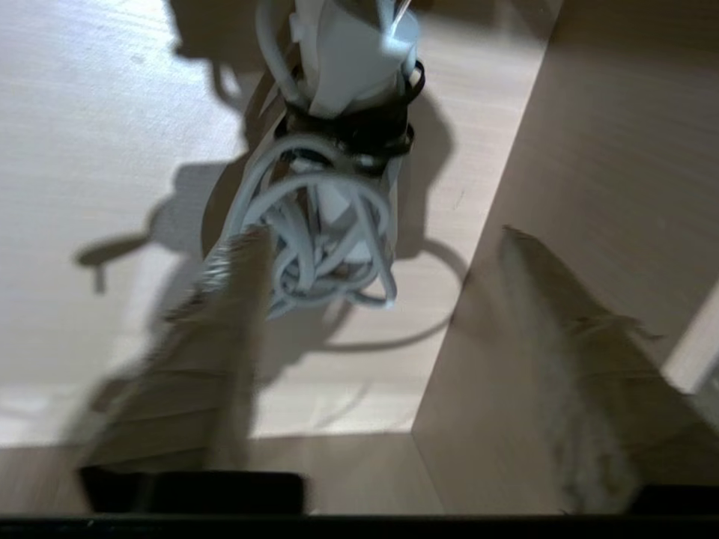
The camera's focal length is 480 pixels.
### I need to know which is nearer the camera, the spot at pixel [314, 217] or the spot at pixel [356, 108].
The spot at pixel [356, 108]

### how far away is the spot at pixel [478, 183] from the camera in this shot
23.9 centimeters

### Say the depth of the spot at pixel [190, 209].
21.2 centimeters

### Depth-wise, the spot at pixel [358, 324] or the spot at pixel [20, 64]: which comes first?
The spot at pixel [20, 64]

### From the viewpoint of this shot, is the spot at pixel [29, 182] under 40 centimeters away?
Yes

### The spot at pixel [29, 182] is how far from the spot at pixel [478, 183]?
19.6 centimeters

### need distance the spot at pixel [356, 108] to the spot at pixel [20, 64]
11.9 centimeters

